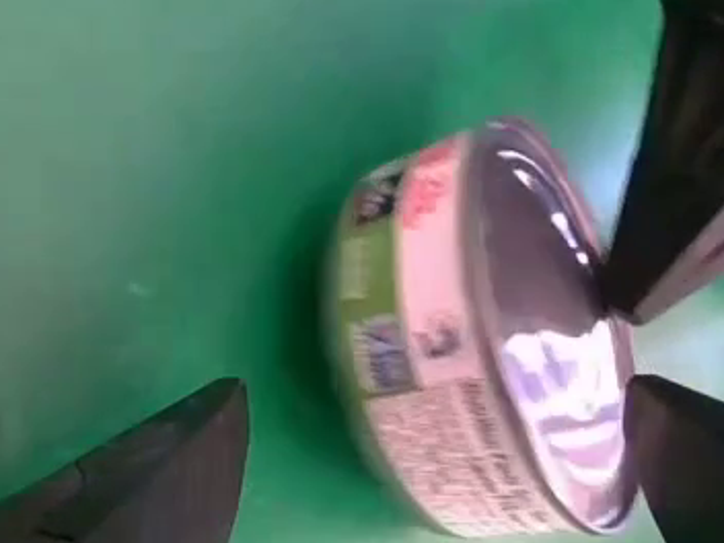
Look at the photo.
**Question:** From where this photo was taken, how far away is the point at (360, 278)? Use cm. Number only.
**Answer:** 11.9

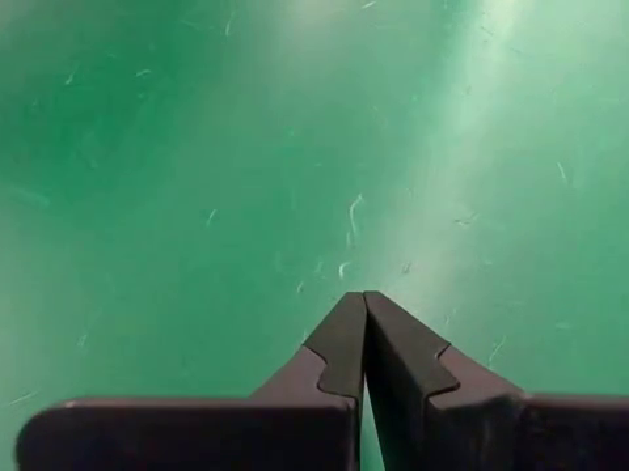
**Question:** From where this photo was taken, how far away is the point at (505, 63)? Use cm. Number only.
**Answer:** 19.9

